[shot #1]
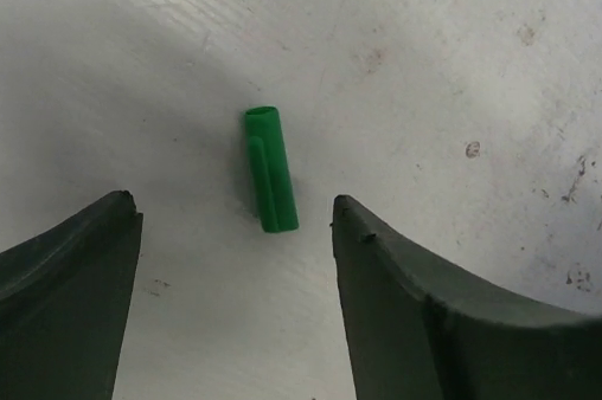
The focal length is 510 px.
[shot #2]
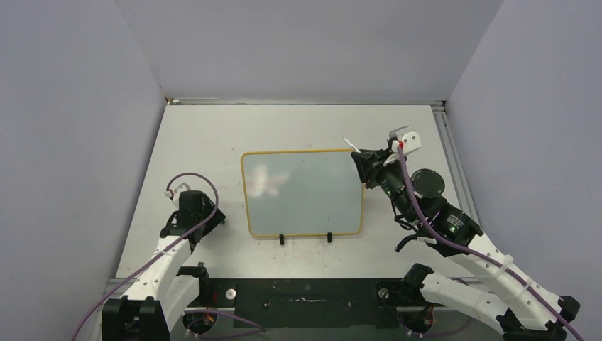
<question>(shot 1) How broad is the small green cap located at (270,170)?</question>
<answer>1.2 centimeters.</answer>
